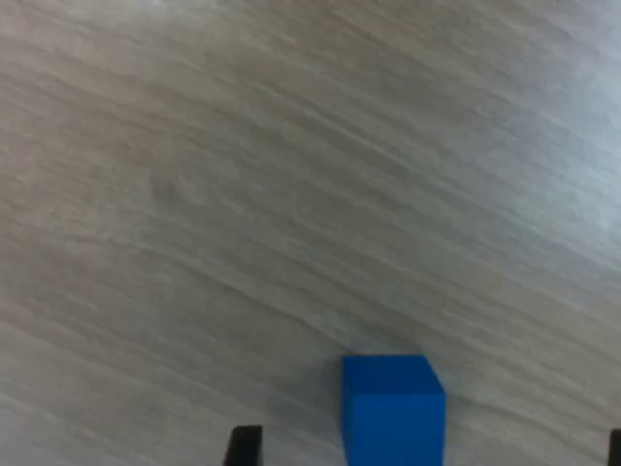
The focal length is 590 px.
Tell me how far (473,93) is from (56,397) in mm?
150

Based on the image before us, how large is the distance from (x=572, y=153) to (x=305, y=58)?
0.082 metres

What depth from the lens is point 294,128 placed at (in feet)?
0.547

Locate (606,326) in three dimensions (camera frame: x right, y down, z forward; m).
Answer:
(0.091, 0.028, 0.183)

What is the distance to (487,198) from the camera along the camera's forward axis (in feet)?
0.569

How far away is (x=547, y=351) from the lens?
183mm

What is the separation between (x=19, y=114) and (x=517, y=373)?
162 mm

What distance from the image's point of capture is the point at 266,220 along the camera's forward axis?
0.171m

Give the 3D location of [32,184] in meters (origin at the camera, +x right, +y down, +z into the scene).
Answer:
(-0.076, -0.014, 0.165)

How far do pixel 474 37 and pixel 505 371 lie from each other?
0.099 metres

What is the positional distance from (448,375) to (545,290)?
3.9 cm

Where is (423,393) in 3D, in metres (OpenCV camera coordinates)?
(0.030, 0.042, 0.157)

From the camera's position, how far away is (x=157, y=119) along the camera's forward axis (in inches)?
6.46

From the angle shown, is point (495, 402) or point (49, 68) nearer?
point (49, 68)

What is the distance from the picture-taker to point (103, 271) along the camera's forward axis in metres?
0.171

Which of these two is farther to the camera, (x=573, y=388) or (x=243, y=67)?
(x=573, y=388)

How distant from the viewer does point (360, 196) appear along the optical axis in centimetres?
17.1

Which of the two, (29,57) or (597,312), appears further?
(597,312)

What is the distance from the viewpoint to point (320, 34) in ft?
0.533

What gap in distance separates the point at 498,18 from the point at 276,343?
0.112 m

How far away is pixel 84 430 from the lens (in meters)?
0.180
